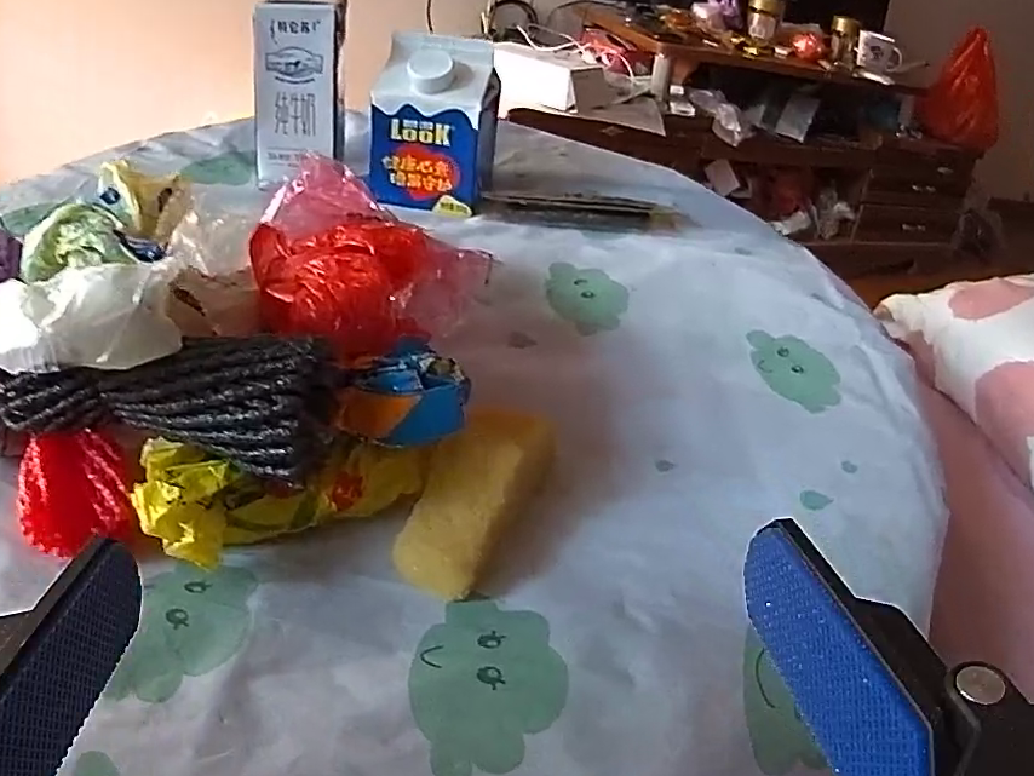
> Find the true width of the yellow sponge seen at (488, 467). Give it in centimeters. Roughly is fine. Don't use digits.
three centimetres
